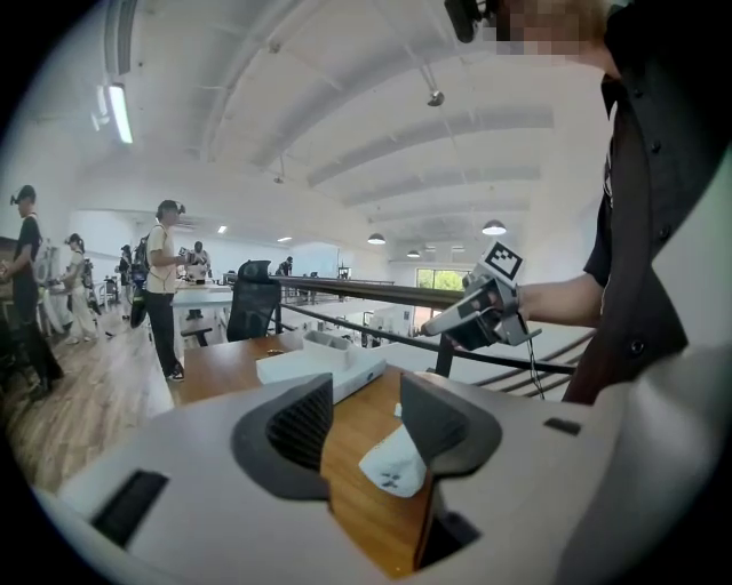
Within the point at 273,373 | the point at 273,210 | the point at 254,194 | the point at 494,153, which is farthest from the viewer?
the point at 273,210

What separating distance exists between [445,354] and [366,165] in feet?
13.282

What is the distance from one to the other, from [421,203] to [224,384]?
529.9cm

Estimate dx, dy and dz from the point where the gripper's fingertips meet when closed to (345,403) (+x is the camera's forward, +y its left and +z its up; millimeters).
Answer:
(267, 59, -237)

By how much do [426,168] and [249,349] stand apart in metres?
4.260

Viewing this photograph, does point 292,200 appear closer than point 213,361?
No

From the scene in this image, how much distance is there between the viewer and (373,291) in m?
0.813

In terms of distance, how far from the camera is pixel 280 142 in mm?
2427

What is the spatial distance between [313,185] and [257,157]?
1547mm

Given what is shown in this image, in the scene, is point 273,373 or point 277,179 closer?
point 273,373

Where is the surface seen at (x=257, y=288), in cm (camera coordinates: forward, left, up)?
(110.8, 77.5, -0.9)

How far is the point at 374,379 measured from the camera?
489 millimetres

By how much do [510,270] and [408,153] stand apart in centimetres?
379.7

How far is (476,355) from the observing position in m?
0.572

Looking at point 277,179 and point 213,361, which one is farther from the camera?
point 277,179

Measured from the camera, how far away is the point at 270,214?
11.742 feet

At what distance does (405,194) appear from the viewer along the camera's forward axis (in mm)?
4253

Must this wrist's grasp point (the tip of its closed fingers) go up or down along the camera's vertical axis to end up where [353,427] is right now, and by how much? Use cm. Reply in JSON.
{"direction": "down", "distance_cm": 24.6}

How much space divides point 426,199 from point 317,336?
487.1 centimetres

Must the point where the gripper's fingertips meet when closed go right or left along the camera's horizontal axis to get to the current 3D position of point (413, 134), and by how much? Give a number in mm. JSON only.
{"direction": "right", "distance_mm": 828}

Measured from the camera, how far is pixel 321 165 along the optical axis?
3378 millimetres

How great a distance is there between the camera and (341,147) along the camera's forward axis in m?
2.842

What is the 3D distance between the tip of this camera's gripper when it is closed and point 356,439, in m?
0.300

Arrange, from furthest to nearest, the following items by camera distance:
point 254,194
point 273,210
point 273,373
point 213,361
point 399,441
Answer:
point 273,210, point 254,194, point 213,361, point 273,373, point 399,441

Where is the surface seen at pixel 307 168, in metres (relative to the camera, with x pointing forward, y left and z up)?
(3.449, 1.397, 2.804)

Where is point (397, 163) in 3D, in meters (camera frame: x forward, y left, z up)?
(3.216, -0.669, 2.677)

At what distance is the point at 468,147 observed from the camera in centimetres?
235.0
